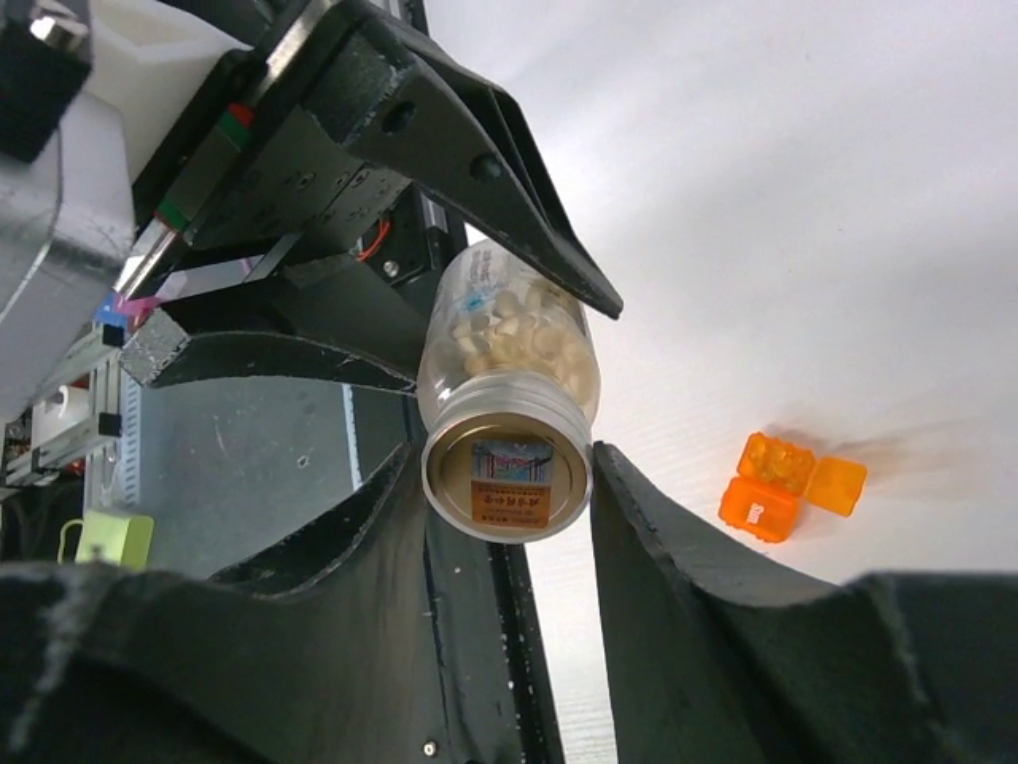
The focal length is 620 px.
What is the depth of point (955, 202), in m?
0.362
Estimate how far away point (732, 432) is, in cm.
39.9
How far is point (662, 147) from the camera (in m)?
0.469
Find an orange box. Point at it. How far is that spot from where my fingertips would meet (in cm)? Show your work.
Where the fingertips would meet: pixel (511, 456), depth ~ 14.9 cm
Orange box: pixel (765, 510), depth ~ 35.9 cm
Ahead = object depth - fingertip depth = 35.9 - 14.9 = 21.0 cm
Right of the fingertips ~ 14.6 cm
Down from the fingertips ~ 5.5 cm
Distance = sqrt(ahead**2 + right**2 + down**2) = sqrt(21.0**2 + 14.6**2 + 5.5**2) = 26.2 cm
